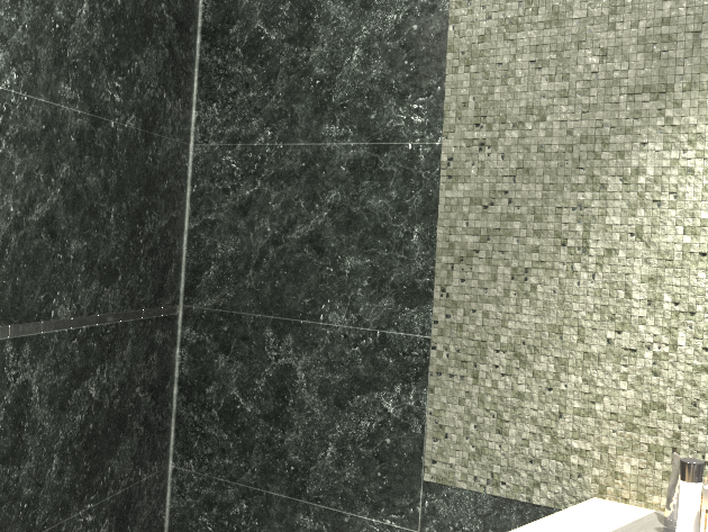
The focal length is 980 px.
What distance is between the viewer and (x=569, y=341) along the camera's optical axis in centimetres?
249

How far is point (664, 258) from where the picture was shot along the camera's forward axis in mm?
2334

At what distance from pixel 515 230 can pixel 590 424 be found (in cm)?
54

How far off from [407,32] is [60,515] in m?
1.65

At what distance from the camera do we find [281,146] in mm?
3145

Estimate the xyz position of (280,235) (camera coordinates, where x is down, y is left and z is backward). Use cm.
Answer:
(-10, 23, -314)

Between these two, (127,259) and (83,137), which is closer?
(83,137)

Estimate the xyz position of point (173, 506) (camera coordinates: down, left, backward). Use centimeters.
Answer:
(82, 61, -342)

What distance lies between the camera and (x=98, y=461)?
291cm

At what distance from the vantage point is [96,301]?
2.82 m

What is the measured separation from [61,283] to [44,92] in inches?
19.5

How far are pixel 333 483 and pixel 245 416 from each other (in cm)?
41

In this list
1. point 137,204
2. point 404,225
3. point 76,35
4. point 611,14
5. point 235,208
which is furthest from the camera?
point 235,208

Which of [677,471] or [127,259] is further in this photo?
[127,259]

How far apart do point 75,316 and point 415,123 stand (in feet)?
3.53

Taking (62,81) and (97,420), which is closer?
(62,81)

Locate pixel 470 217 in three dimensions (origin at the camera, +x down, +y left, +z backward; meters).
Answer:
(-0.13, -0.32, -2.69)

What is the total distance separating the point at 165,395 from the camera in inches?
132

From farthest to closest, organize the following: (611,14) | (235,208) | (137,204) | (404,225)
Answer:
(235,208) → (137,204) → (404,225) → (611,14)

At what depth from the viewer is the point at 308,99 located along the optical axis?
3.08 meters

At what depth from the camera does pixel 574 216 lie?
2.49 metres

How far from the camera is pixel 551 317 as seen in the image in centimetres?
253

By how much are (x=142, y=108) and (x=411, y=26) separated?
853 mm
